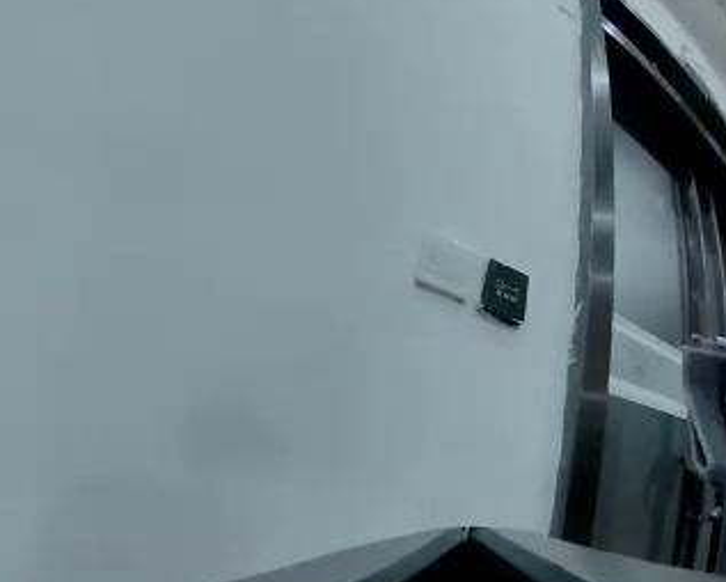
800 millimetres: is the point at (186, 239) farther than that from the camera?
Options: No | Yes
No
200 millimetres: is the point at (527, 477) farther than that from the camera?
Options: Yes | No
Yes
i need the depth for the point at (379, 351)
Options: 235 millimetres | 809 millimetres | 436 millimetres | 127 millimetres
436 millimetres
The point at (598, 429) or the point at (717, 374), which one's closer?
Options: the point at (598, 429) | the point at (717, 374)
the point at (717, 374)
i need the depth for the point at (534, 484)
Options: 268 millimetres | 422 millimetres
422 millimetres
